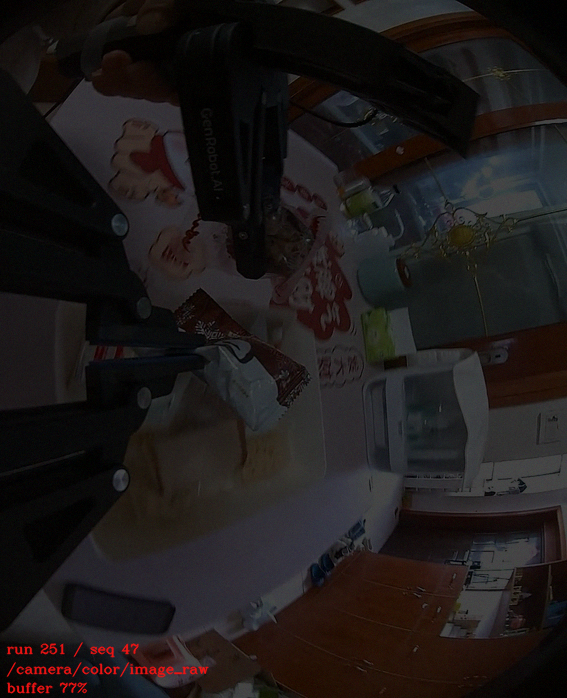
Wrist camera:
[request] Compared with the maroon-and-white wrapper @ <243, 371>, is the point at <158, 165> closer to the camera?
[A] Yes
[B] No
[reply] [B]
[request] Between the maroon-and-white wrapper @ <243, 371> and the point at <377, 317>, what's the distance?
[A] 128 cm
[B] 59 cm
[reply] [B]
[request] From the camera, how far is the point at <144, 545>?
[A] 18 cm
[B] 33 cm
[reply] [A]
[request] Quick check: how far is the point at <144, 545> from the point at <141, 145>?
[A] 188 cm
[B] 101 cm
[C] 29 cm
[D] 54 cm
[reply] [D]
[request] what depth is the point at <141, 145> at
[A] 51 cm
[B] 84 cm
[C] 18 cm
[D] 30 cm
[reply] [D]
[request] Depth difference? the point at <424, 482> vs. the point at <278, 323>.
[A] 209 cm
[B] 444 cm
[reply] [A]
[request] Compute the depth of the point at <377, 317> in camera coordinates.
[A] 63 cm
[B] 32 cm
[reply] [A]
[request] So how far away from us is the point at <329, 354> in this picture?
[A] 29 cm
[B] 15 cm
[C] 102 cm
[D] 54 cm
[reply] [D]
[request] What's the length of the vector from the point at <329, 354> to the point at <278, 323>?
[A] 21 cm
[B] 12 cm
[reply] [A]
